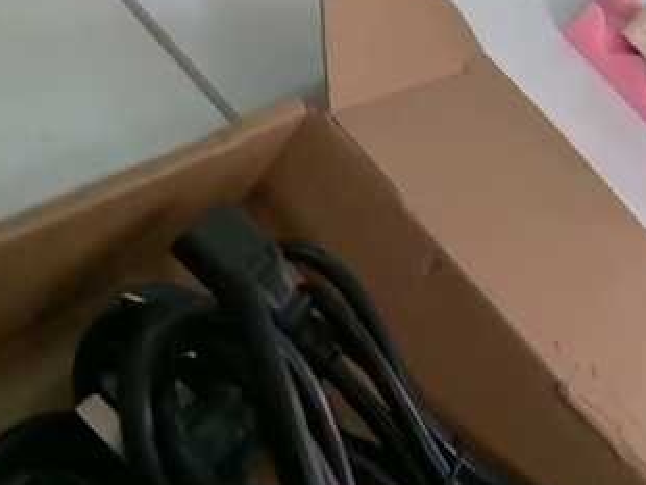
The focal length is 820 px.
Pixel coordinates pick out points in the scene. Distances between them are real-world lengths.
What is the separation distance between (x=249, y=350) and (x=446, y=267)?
0.111 meters

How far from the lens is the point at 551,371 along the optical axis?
257 millimetres

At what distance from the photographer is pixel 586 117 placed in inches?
19.37

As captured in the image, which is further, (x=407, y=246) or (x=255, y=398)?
(x=407, y=246)

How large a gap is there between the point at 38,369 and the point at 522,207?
20.1cm

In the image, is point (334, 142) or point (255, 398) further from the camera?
point (334, 142)

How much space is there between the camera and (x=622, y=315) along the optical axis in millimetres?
329

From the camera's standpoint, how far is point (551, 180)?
1.246 feet

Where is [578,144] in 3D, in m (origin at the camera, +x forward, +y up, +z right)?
(0.466, 0.056, 0.148)

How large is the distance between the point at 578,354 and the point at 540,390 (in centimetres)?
2.8

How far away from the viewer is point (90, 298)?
233 millimetres

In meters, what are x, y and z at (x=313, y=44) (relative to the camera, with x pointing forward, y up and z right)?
(0.373, 0.089, -0.004)

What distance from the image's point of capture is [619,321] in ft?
1.061

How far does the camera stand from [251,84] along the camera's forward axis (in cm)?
33.3

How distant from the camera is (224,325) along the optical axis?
0.571 feet

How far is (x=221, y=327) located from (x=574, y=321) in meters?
0.165

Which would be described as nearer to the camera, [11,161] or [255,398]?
[255,398]
